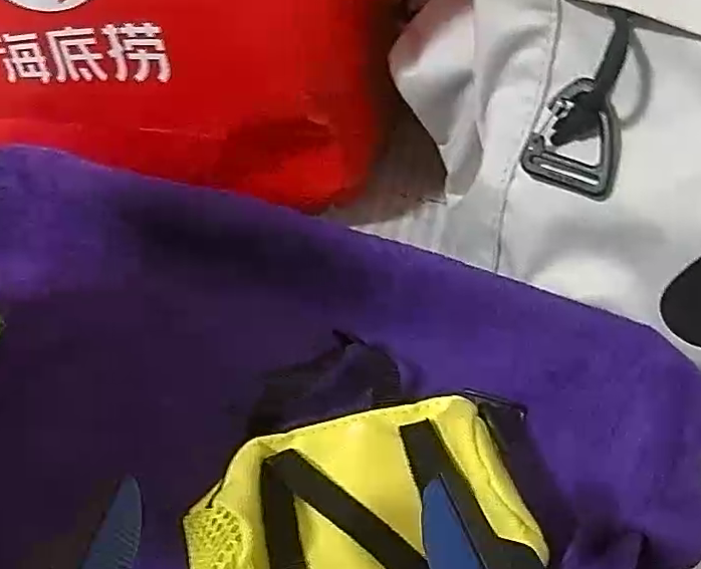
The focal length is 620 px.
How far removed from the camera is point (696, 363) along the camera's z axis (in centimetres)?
20.3

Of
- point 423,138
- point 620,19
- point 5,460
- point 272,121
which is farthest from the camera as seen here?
point 423,138

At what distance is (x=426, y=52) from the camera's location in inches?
9.31

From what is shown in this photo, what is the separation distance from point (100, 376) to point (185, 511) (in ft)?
0.229

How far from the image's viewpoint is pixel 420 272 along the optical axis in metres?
0.224

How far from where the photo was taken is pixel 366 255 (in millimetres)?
230

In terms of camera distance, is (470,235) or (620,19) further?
(470,235)

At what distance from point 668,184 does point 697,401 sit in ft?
0.247

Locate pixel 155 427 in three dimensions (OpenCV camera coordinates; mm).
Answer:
(-70, 52, 212)

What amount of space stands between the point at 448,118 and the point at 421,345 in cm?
9.4

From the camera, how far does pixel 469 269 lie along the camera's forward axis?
222mm

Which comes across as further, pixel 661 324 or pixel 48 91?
pixel 48 91

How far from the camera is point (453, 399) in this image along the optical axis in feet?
0.651

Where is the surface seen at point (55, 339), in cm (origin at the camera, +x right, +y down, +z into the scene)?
(-12.4, 2.2, 23.9)

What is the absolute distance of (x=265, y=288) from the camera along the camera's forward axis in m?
0.248

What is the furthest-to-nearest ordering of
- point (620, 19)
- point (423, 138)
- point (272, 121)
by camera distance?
point (423, 138)
point (272, 121)
point (620, 19)

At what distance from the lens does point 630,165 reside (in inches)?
7.41

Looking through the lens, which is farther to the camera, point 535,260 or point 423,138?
point 423,138

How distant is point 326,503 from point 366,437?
27 millimetres

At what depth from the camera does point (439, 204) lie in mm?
301

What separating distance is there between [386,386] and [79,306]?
13.8 centimetres

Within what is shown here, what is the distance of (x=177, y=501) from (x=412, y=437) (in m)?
0.081

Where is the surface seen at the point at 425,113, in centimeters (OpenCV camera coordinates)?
(3.2, -7.1, 25.0)
